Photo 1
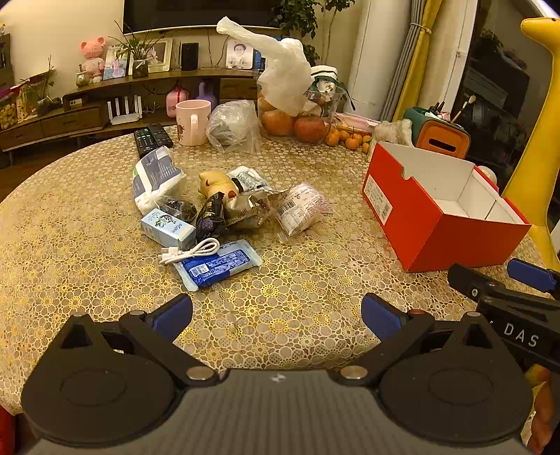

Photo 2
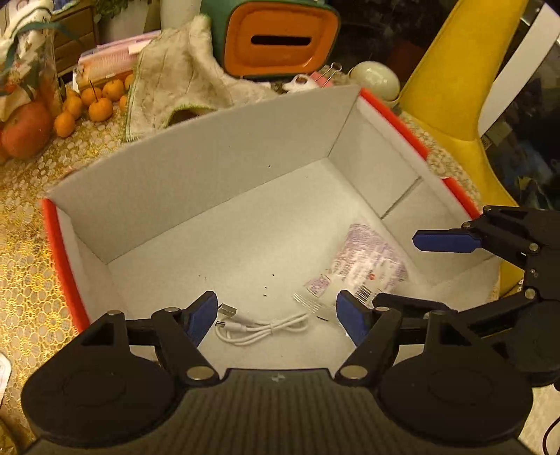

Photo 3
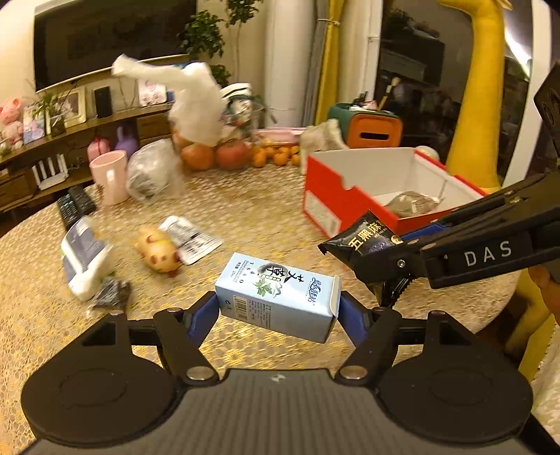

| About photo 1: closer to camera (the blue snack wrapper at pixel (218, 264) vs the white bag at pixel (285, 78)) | the blue snack wrapper |
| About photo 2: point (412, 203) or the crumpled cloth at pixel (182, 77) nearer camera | point (412, 203) |
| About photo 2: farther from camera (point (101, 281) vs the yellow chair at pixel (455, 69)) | the yellow chair at pixel (455, 69) |
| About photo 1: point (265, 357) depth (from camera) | 23.7 cm |
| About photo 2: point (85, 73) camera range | 25.7 cm |
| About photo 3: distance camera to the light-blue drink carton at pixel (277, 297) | 13.1 cm |
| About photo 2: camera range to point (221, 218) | 24.4 cm |
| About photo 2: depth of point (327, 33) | 31.6 cm |
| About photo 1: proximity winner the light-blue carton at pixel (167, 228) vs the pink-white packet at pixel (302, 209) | the light-blue carton |
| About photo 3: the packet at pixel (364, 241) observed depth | 17.2 cm |
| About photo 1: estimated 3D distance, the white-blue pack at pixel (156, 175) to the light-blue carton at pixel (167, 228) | 11.3 cm |
